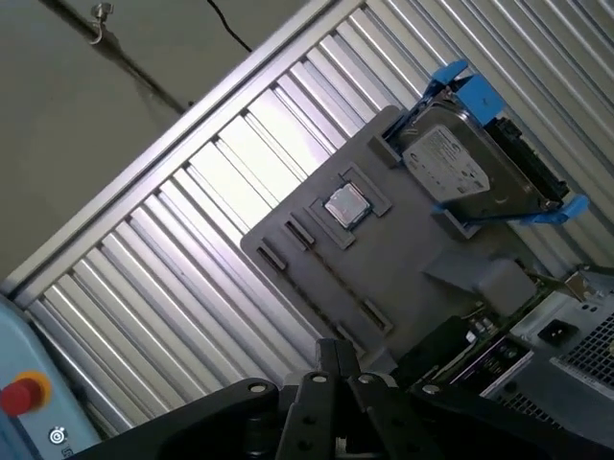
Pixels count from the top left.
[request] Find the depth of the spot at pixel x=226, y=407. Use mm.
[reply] About 96 millimeters from the camera.
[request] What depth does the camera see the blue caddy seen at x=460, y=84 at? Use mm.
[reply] It's roughly 222 millimeters from the lens.
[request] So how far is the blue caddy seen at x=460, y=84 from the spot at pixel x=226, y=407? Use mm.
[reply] Roughly 214 millimeters.
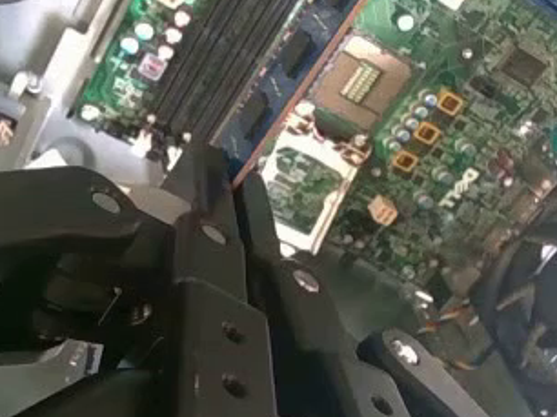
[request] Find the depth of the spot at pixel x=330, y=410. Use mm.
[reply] About 90 millimeters from the camera.
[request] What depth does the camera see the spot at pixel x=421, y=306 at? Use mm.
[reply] It's roughly 433 millimeters from the lens.
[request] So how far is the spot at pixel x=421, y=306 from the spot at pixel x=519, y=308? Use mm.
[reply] Roughly 92 millimeters.
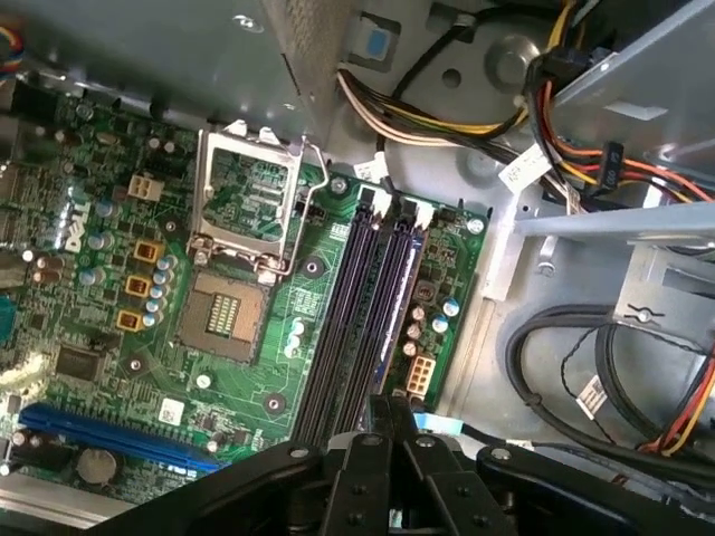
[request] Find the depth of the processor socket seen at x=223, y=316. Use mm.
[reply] About 227 millimeters from the camera.
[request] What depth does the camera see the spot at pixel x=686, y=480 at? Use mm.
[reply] It's roughly 205 millimeters from the lens.
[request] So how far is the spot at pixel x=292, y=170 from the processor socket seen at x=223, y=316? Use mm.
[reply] Roughly 84 millimeters.
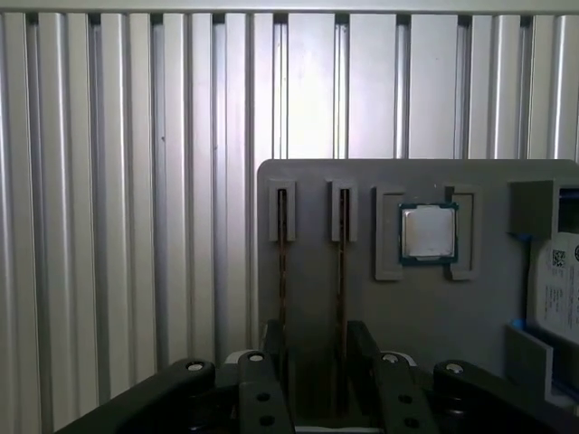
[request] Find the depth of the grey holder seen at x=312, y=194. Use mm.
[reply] About 224 millimeters from the camera.
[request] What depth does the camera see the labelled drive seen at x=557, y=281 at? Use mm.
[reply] It's roughly 199 millimeters from the lens.
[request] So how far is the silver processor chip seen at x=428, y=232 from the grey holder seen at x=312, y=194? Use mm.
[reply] Roughly 74 millimeters.
